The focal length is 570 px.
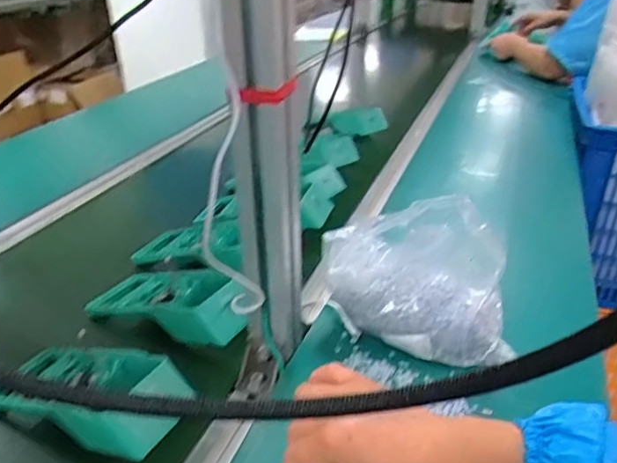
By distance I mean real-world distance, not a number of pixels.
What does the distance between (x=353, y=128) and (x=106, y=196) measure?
514 millimetres

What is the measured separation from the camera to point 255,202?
48.1cm

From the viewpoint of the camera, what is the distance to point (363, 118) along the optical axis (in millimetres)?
1171

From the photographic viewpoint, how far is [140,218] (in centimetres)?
88.7

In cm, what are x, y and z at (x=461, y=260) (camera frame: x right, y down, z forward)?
(15.2, 3.0, 55.3)

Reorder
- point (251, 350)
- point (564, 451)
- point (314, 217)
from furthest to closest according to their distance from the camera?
point (314, 217), point (251, 350), point (564, 451)

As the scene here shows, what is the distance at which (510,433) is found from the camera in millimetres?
356

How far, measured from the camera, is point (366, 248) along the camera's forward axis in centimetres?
56.9

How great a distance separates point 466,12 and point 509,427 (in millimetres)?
2667

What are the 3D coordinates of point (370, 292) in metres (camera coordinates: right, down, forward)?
(0.061, 0.061, 0.546)

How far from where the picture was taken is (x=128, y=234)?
88.7cm

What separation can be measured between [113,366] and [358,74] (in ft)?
7.059

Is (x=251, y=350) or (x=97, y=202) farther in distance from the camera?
(x=97, y=202)

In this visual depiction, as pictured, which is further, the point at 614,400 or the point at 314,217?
the point at 614,400

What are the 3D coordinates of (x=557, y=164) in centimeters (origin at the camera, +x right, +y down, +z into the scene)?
(55.3, -14.5, 125.7)

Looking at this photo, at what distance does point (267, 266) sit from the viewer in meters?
0.512

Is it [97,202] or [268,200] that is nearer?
[268,200]

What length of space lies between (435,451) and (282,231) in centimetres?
23.7

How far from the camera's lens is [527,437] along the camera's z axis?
353mm

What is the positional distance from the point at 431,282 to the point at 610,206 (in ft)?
2.532

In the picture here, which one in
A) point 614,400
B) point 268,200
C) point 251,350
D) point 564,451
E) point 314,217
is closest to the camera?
point 564,451

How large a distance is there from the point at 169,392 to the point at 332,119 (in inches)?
32.47

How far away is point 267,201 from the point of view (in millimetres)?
486
